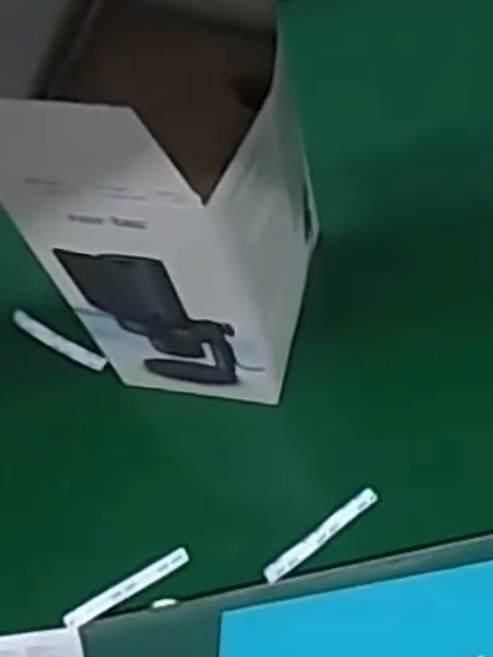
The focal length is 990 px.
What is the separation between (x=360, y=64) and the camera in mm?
830

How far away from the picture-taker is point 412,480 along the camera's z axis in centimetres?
82.6

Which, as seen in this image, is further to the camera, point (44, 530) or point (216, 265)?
point (44, 530)

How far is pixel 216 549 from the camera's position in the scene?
0.815 meters

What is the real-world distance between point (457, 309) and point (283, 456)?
0.194m

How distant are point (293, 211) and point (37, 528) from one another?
1.154 ft

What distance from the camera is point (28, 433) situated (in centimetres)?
80.6

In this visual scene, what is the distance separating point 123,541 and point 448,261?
1.172 feet

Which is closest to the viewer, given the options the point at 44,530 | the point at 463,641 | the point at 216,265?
the point at 463,641

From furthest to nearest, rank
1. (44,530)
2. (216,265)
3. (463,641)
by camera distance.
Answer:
(44,530), (216,265), (463,641)

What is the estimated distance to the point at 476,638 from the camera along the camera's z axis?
0.334 metres

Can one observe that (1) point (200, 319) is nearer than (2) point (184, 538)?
Yes

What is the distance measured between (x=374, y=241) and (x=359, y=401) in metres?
0.136

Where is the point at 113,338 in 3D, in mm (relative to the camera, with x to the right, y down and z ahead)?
(-86, 8, 666)

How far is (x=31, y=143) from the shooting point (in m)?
0.487

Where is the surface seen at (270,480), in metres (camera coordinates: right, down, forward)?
(0.020, 0.126, 0.819)

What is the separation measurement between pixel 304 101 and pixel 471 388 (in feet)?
0.908

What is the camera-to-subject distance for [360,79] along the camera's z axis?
2.727 feet

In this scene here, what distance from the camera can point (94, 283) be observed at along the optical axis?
59.2 cm

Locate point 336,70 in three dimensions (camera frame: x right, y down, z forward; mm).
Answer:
(75, -211, 830)

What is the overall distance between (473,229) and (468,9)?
0.179 m

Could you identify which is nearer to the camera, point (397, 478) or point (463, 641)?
point (463, 641)

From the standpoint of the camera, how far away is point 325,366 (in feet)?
2.738
